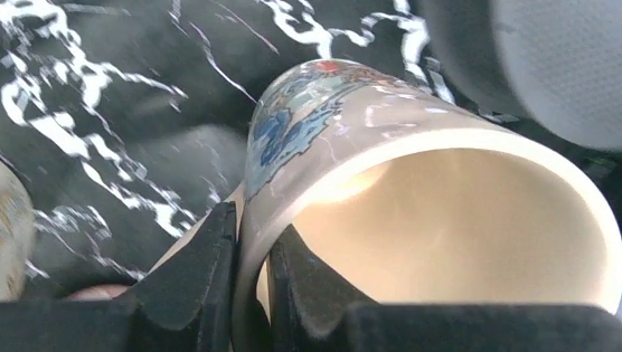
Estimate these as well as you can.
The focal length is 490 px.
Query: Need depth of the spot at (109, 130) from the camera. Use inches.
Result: Roughly 9.9 inches from the viewpoint.
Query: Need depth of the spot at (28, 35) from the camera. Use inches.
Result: Roughly 8.6 inches from the viewpoint.
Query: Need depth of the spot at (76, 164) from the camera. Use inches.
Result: Roughly 9.9 inches from the viewpoint.
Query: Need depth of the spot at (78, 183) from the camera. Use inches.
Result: Roughly 10.1 inches from the viewpoint.
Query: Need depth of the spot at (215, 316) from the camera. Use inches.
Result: Roughly 2.7 inches from the viewpoint.
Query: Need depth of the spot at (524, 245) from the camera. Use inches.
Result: Roughly 5.7 inches from the viewpoint.
